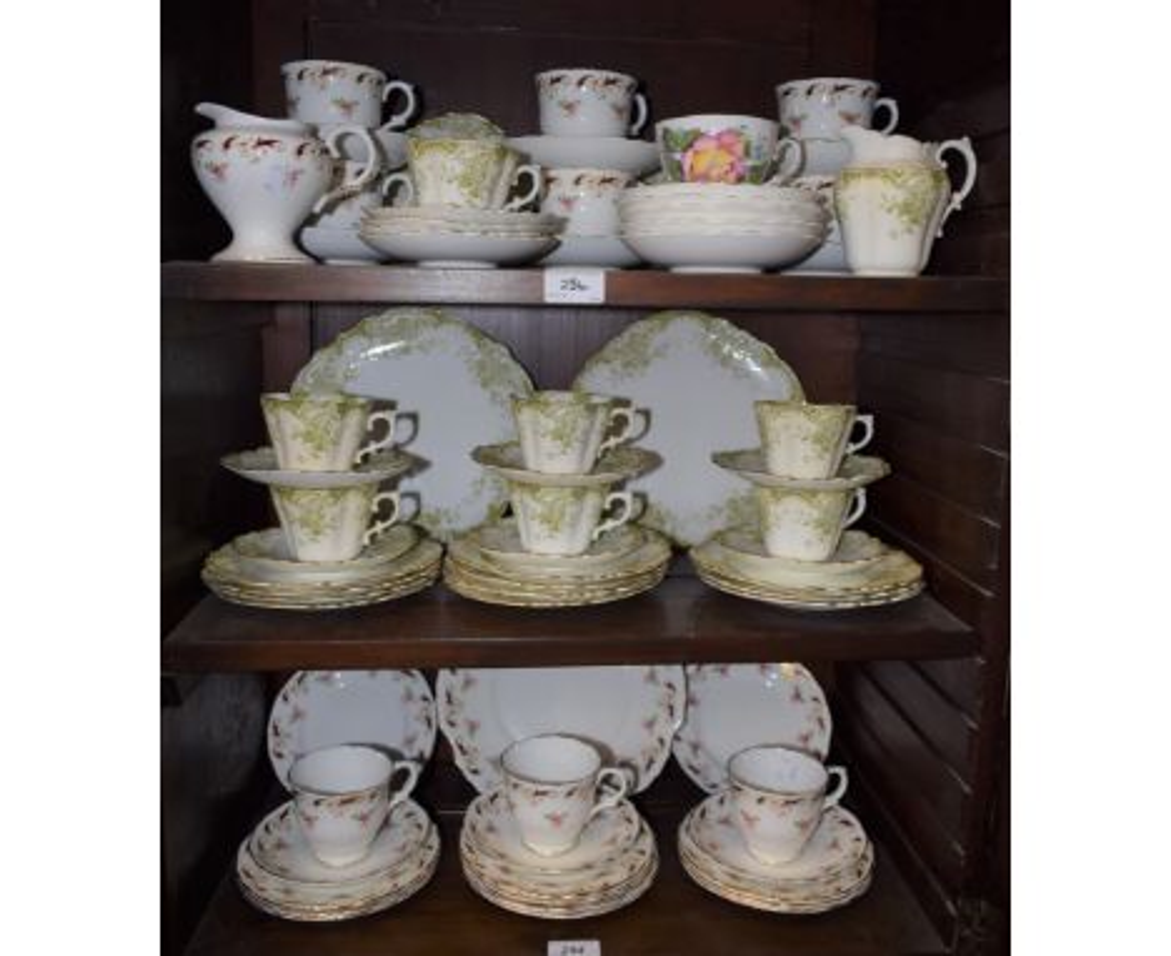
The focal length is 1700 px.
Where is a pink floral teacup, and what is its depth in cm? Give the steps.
Position in the image: (726, 151)
Opposite edges: (656, 141), (801, 156)
Size in pixels = √((801 − 656)² + (156 − 141)²) = 146 px
True size ≈ 10.3 cm
Depth = focal length × true size ÷ size in pixels = 1700 × 10.3 ÷ 146 = 119.9 cm
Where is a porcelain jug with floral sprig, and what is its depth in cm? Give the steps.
Position in the image: (268, 178)
Opposite edges: (196, 173), (364, 186)
Size in pixels = √((364 − 196)² + (186 − 173)²) = 169 px
True size ≈ 11.6 cm
Depth = focal length × true size ÷ size in pixels = 1700 × 11.6 ÷ 169 = 116.7 cm
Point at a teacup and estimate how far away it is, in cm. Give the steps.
Position in the image: (464, 176)
Opposite edges: (389, 176), (541, 178)
Size in pixels = √((541 − 389)² + (178 − 176)²) = 152 px
True size ≈ 10.8 cm
Depth = focal length × true size ÷ size in pixels = 1700 × 10.8 ÷ 152 = 120.8 cm
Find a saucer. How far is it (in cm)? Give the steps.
Position in the image: (316, 479)
Opposite edges: (221, 464), (414, 466)
Size in pixels = √((414 − 221)² + (466 − 464)²) = 193 px
True size ≈ 14.0 cm
Depth = focal length × true size ÷ size in pixels = 1700 × 14.0 ÷ 193 = 123.3 cm
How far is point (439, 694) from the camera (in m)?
1.454
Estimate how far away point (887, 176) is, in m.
1.176
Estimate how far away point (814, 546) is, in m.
1.252
